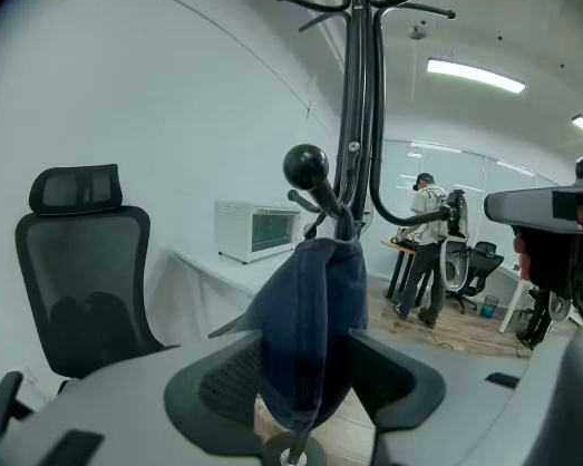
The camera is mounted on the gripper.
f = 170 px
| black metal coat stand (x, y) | <355, 102> |
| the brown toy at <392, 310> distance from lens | brown toy not found |
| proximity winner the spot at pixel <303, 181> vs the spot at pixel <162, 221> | the spot at pixel <303, 181> |
